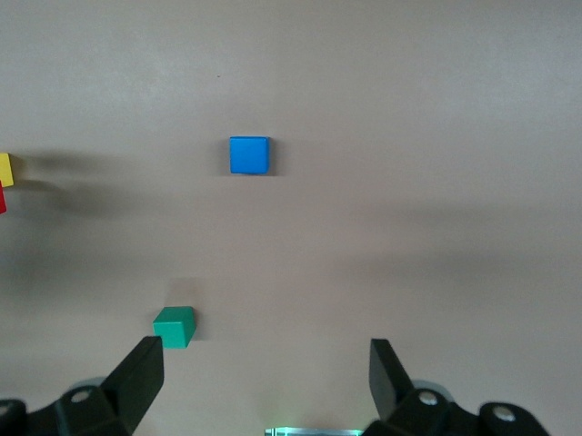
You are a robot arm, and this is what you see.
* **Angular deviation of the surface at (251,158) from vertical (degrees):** 87°
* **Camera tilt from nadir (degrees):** 15°
